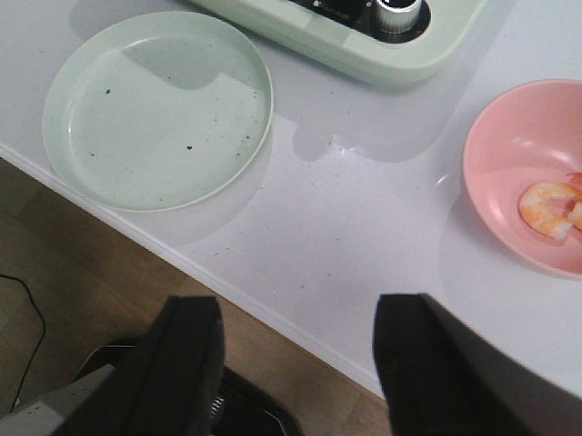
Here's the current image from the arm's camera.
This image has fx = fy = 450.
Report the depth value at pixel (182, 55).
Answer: Close to 38.9 cm.
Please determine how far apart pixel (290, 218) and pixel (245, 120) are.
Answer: Around 9.0 cm, point to point.
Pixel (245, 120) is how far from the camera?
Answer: I'd estimate 36.2 cm.
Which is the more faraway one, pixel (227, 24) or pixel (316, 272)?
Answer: pixel (227, 24)
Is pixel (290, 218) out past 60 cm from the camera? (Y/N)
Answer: N.
